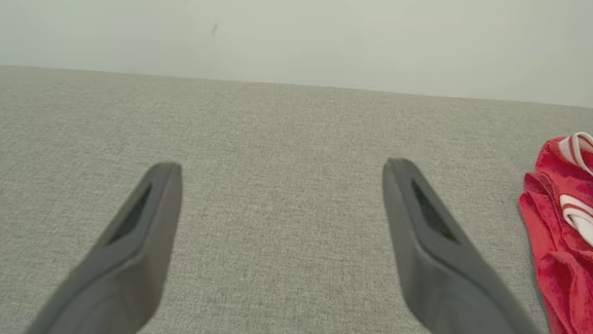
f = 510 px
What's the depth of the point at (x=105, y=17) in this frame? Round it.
The camera is 65 cm from the point at (x=105, y=17).
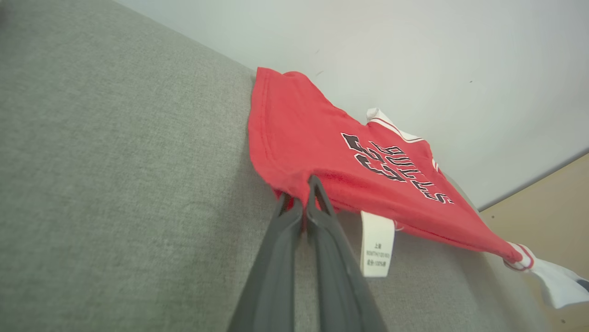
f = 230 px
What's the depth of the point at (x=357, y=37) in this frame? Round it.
The camera is 47 cm from the point at (x=357, y=37).
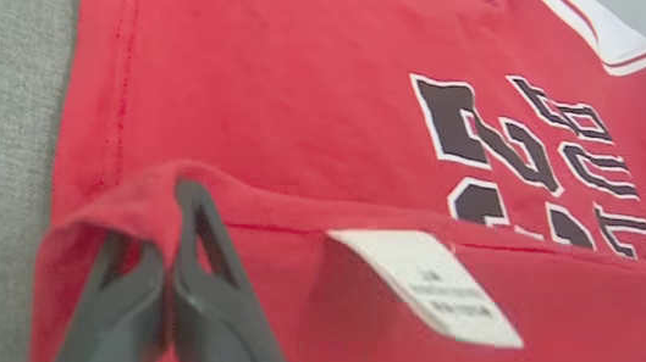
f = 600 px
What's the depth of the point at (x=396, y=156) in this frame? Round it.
The camera is 23 cm from the point at (x=396, y=156).
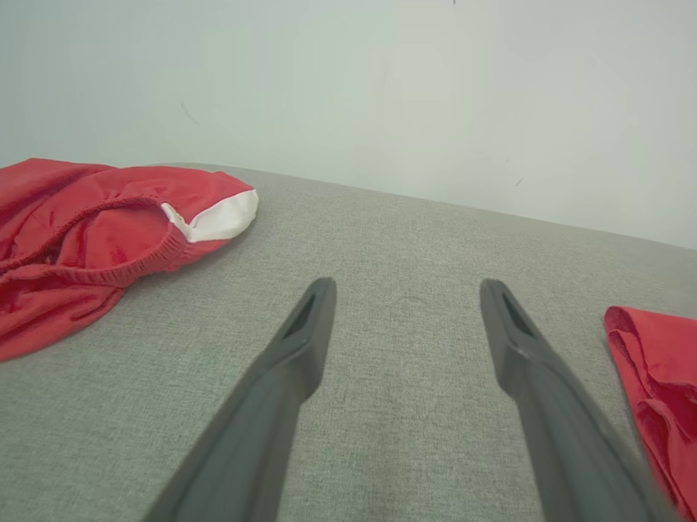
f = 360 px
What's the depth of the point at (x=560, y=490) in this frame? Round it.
The camera is 6 cm from the point at (x=560, y=490).
